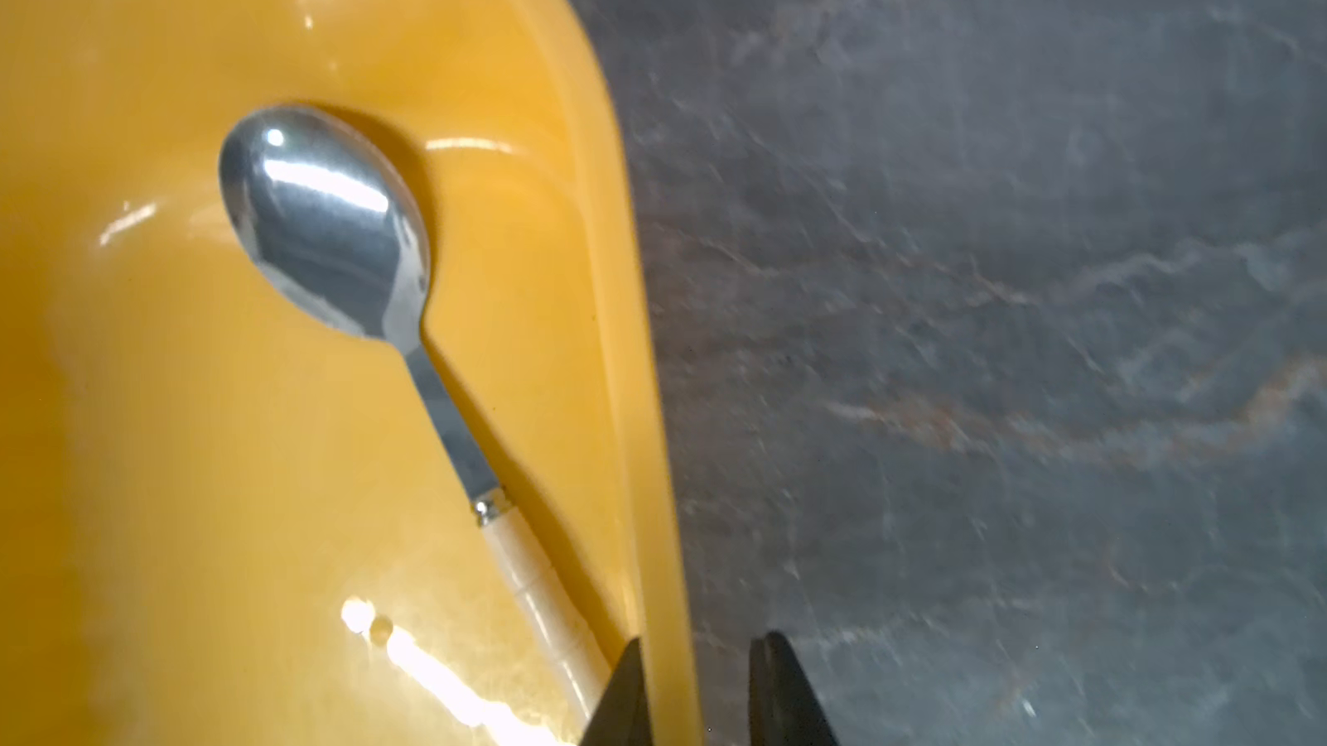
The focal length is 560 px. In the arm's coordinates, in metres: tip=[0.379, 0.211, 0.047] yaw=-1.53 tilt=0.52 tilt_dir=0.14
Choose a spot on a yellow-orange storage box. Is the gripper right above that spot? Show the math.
Yellow-orange storage box: at (101, 454)
Where the gripper would land: (711, 662)
Gap right in the image ≈ -0.147 m
Gap up in the image ≈ 0.027 m
Image right, in the arm's axes = (cos(yaw), sin(yaw)) = (cos(-1.53), sin(-1.53)) = (0.041, -0.999)
Image up, in the arm's axes = (-sin(yaw), cos(yaw)) = (0.999, 0.041)
Move = gap right × image right + gap up × image up = -0.147 × (0.041, -0.999) + 0.027 × (0.999, 0.041) = (0.021, 0.148) m
Goal = tip + move = (0.379, 0.211) + (0.021, 0.148) = (0.400, 0.359) m
Length of the move = √(0.021² + 0.148²) = 0.149 m
Lined up (within 0.02 m)? 0.149 ≥ 0.02, so no
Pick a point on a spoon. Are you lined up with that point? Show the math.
Spoon: at (333, 230)
Where the gripper would land: (711, 662)
Gap right in the image ≈ -0.086 m
Gap up in the image ≈ 0.075 m
Image right, in the arm's axes = (cos(yaw), sin(yaw)) = (cos(-1.53), sin(-1.53)) = (0.041, -0.999)
Image up, in the arm's axes = (-sin(yaw), cos(yaw)) = (0.999, 0.041)
Move = gap right × image right + gap up × image up = -0.086 × (0.041, -0.999) + 0.075 × (0.999, 0.041) = (0.071, 0.089) m
Goal = tip + move = (0.379, 0.211) + (0.071, 0.089) = (0.450, 0.300) m
Length of the move = √(0.071² + 0.089²) = 0.114 m
Lined up (within 0.02 m)? 0.114 ≥ 0.02, so no
